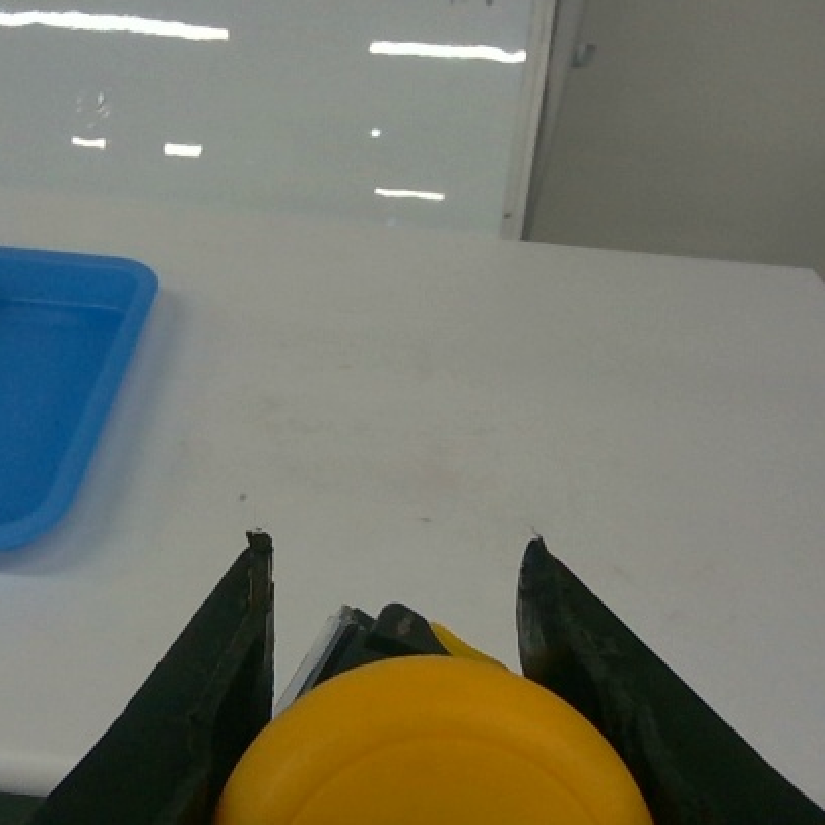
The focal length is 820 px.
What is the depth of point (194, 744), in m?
0.07
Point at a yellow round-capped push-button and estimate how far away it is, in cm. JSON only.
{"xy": [413, 756], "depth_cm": 6.6}
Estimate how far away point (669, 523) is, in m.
0.47
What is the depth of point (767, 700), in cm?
38.7
